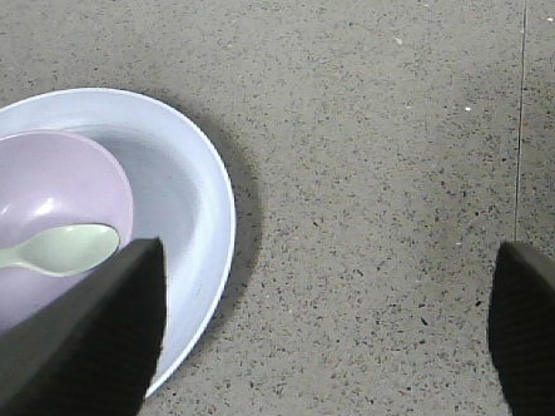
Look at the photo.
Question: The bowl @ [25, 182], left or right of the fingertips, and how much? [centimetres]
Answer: 19.7 cm left

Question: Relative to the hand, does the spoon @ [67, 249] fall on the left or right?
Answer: Left

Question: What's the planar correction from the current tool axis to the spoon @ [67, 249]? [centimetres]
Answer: 15.9 cm left, 13.0 cm down

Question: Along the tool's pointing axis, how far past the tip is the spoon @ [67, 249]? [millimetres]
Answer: 228 mm

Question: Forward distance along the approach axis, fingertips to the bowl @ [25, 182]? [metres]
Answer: 0.267 m

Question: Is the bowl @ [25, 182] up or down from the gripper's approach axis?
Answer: Down

